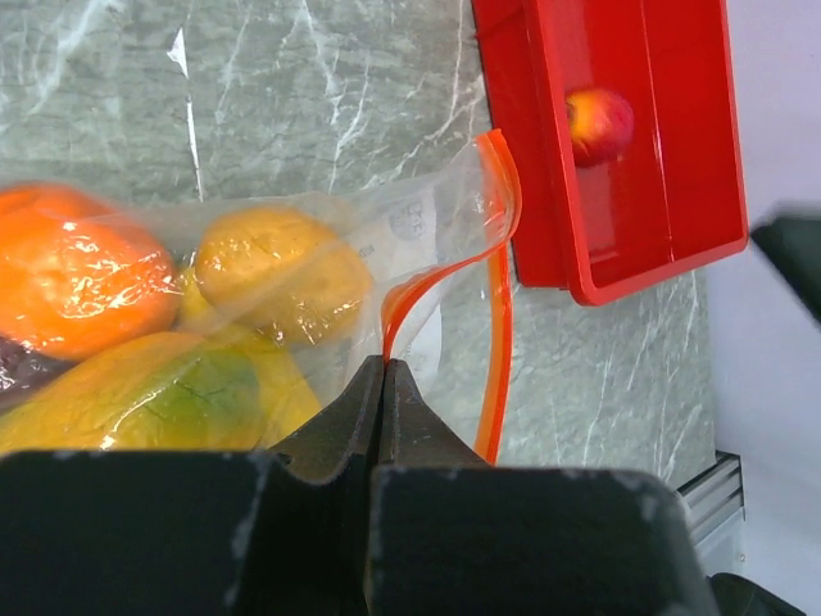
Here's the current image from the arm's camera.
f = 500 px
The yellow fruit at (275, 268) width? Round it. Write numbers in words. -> Eight centimetres
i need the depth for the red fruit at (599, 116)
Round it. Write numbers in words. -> Forty-three centimetres
